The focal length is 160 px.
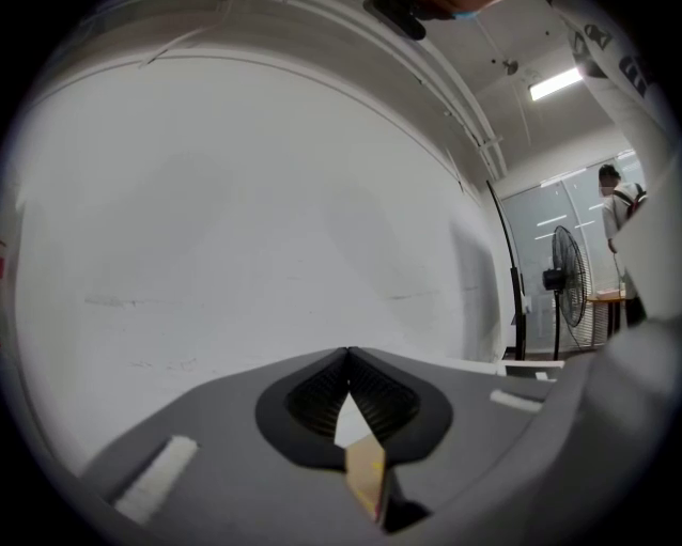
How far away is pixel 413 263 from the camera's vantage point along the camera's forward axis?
1.897 ft

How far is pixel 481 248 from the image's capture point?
4.150 ft

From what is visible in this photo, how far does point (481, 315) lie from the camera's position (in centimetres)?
97.5

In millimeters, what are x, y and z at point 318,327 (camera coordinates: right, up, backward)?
(-52, -124, -355)

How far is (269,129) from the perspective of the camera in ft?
1.21

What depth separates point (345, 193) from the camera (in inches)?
18.42

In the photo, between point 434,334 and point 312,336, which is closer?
point 312,336

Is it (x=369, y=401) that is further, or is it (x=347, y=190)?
(x=347, y=190)

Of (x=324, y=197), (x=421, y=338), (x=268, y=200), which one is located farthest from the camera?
(x=421, y=338)

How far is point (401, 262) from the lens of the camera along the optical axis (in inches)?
21.37

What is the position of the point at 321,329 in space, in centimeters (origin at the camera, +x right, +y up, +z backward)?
(-4.5, -13.0, -35.7)

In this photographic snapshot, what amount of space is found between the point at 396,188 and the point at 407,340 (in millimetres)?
602

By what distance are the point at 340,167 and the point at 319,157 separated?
0.257ft

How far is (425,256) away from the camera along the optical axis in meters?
0.64

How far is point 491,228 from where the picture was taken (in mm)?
1978

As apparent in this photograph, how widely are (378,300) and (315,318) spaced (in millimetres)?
199

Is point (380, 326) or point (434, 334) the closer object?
point (380, 326)

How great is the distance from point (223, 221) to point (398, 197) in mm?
621

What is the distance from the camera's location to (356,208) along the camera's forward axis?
478mm

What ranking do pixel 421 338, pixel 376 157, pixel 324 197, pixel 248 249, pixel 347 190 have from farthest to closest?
pixel 376 157 > pixel 421 338 > pixel 347 190 > pixel 324 197 > pixel 248 249

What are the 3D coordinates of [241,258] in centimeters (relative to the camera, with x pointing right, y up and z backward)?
(-20.3, 3.0, -29.7)

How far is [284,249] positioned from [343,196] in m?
0.25

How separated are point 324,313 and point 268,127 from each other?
0.57 meters
